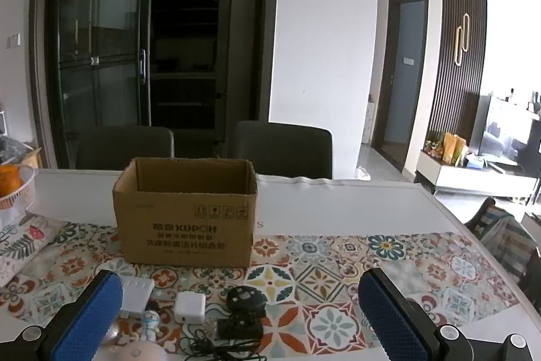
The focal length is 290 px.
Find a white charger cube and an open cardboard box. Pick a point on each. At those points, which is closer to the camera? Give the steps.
White charger cube: at (191, 307), depth ≈ 38.6 cm
Open cardboard box: at (187, 212), depth ≈ 43.8 cm
Comparison: 38.6 < 43.8
Closer: white charger cube
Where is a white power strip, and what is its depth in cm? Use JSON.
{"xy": [136, 294], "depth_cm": 41.2}
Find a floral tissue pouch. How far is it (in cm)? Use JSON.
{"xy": [18, 246], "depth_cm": 42.6}
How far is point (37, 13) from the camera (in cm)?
125.4
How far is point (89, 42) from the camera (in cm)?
148.0
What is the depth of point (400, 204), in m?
0.74
